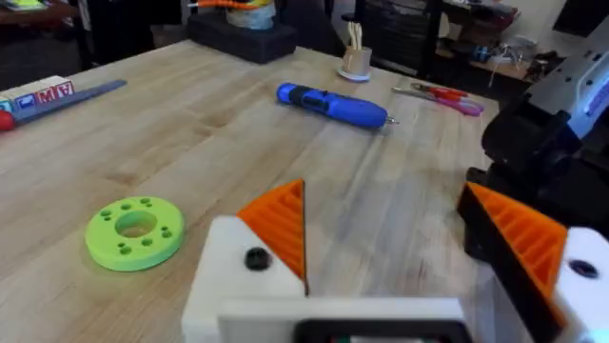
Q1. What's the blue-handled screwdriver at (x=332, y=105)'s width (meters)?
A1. 0.045 m, roughly.

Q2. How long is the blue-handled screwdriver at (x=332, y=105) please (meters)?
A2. I make the blue-handled screwdriver at (x=332, y=105) about 0.214 m.

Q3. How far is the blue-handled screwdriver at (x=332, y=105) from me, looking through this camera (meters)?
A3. That's 0.612 m.

